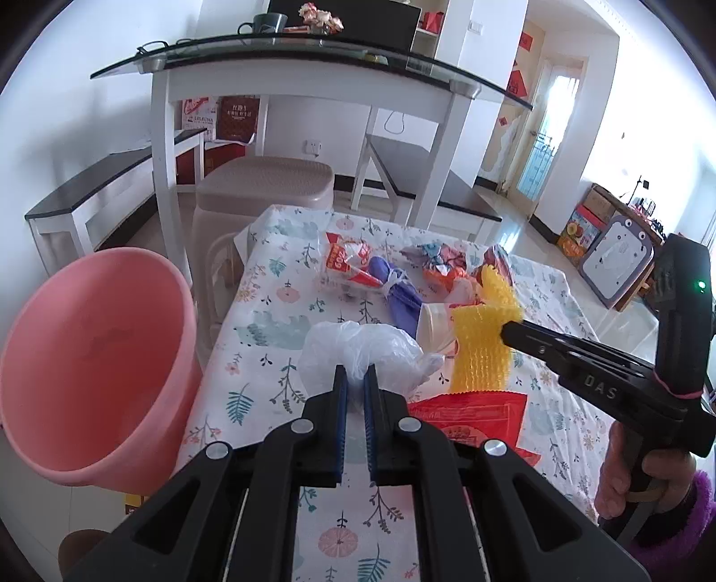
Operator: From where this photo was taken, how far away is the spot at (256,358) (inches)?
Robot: 7.9 inches
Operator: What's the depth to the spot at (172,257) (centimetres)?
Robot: 59.0 centimetres
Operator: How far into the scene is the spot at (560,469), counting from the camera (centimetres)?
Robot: 16.6 centimetres
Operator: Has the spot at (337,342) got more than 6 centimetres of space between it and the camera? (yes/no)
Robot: yes
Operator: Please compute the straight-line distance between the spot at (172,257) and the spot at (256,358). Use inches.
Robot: 22.7 inches
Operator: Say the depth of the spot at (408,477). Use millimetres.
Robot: 69 millimetres
